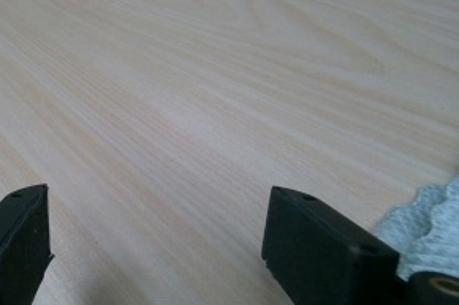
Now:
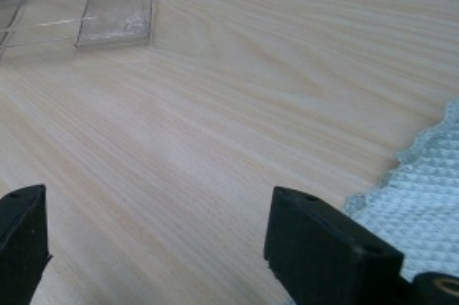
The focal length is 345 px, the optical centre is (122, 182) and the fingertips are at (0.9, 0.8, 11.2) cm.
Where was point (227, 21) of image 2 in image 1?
out of view
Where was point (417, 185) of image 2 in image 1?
out of view
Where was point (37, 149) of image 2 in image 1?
[64, 131]
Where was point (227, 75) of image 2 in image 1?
[272, 50]
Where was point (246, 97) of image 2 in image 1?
[294, 74]
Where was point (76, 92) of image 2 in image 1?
[105, 70]
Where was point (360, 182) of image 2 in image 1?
[433, 171]
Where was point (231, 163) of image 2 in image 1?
[279, 148]
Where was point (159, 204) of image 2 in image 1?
[198, 192]
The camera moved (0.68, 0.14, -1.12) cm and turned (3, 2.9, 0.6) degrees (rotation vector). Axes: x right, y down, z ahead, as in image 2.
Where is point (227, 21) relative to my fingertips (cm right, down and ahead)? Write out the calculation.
Same point in image 1: out of view, so can't triangulate
Estimated depth: about 20.6 cm
Right of the camera: about 6.3 cm
Down from the camera: about -9.8 cm
From the fingertips = (right, down, depth) - fingertips = (6.3, -9.8, 20.6) - (0.9, 0.8, 11.2) = (5.4, -10.6, 9.4) cm
Would the fingertips close on that exact spot? no
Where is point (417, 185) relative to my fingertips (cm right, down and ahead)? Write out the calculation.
Same point in image 1: out of view, so can't triangulate
Estimated depth: about 11.1 cm
Right of the camera = (x - centre x) * depth / focal length = (417 - 122) * 11.1 / 345 = 9.5 cm
Down from the camera = (y - centre y) * depth / focal length = (185 - 182) * 11.1 / 345 = 0.1 cm
From the fingertips = (right, down, depth) - fingertips = (9.5, 0.1, 11.1) - (0.9, 0.8, 11.2) = (8.6, -0.7, -0.1) cm
Would the fingertips close on that exact spot? no
